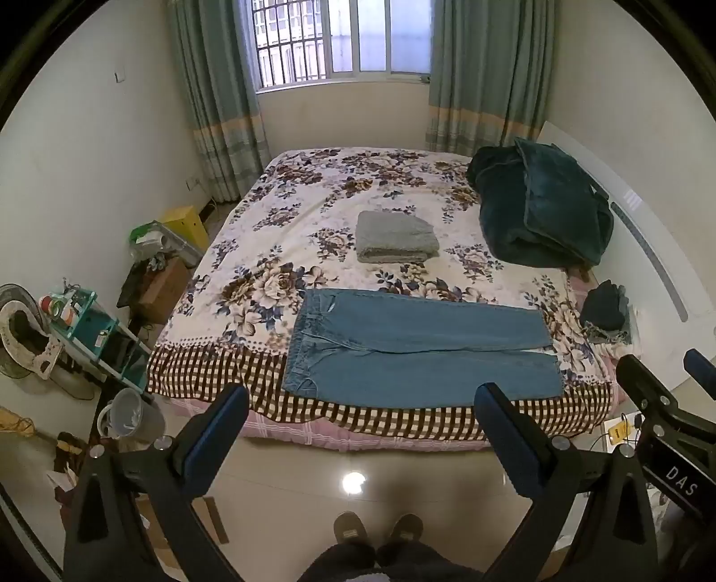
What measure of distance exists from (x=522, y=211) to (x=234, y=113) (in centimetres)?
200.1

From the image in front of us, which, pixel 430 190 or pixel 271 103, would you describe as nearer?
pixel 430 190

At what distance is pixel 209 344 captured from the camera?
2.584ft

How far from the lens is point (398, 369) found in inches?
28.46

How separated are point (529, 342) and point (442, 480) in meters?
0.635

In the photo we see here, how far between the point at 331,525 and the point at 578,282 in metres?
1.463

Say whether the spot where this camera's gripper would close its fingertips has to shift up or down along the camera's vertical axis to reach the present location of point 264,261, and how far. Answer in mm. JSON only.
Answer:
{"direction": "up", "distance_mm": 187}

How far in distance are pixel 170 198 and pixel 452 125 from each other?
2.144m

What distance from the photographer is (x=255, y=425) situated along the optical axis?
674 mm

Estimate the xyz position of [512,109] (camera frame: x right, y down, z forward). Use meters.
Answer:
(1.052, -1.319, 1.308)

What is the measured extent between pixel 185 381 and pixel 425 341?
0.755 meters

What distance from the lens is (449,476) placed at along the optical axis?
896 millimetres

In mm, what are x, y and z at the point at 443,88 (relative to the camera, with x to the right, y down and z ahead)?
(559, -1399, 1332)

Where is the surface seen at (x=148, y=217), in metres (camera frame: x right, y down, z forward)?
(-1.462, -0.587, 1.430)

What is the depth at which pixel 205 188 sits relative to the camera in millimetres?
2054

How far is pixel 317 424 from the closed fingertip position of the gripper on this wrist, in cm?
61.7

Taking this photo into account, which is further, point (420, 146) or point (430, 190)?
point (420, 146)

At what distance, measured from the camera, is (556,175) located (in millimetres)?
826

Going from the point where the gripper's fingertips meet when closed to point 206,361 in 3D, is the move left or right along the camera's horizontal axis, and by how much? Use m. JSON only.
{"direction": "left", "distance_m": 0.473}

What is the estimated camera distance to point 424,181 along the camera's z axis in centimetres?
133.8

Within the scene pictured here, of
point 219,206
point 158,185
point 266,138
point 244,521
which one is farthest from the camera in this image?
point 219,206

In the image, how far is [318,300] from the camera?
0.874 meters

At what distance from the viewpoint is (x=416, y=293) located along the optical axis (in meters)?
0.902

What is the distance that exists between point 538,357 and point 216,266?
4.067ft

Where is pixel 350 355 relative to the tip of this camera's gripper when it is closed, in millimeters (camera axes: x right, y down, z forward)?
(-22, 114, 620)

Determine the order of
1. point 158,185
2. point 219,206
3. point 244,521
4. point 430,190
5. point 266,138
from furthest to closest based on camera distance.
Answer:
point 219,206 > point 266,138 > point 158,185 > point 430,190 > point 244,521
